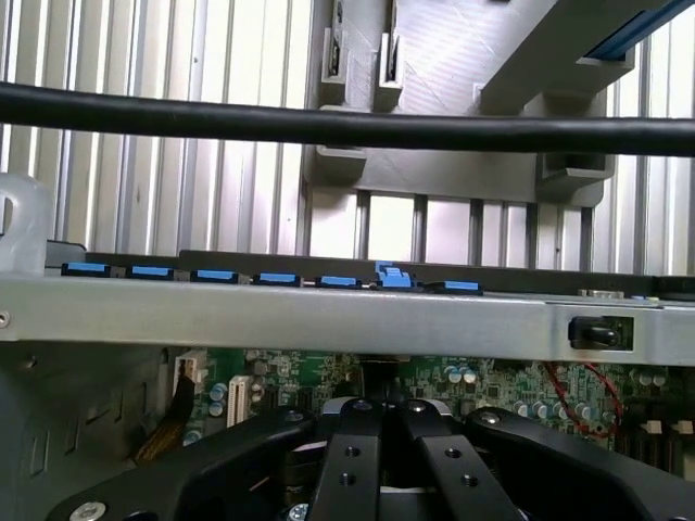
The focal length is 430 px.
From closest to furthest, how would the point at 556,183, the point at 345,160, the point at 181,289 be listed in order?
the point at 181,289, the point at 345,160, the point at 556,183

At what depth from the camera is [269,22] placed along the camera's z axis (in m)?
0.29

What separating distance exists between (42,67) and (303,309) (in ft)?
0.96

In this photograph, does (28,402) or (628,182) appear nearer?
(28,402)

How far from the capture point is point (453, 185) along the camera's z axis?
29.1cm

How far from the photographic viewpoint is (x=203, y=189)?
285mm

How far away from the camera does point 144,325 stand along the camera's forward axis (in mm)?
114

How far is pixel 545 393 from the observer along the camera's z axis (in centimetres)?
27.3

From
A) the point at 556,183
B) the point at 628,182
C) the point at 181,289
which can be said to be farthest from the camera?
the point at 628,182

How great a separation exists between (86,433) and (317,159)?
0.18 meters

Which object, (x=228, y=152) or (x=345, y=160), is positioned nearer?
(x=345, y=160)

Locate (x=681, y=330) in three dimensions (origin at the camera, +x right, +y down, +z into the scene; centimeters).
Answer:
(9.7, 1.9, 12.2)

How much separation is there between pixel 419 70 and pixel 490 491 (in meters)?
0.28

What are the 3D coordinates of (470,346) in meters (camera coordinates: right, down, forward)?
(0.034, 0.023, 0.119)

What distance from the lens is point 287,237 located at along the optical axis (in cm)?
28.6

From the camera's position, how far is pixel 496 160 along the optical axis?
0.29 metres

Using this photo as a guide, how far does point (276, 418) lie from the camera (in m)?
0.11

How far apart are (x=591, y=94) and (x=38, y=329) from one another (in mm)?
335

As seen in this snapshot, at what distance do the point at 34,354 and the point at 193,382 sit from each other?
98 millimetres

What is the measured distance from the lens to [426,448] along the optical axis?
90mm

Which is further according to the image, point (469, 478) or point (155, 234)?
point (155, 234)

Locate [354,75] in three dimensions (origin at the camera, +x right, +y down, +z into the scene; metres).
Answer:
(0.005, -0.127, 0.285)

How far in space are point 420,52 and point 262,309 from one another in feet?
0.81
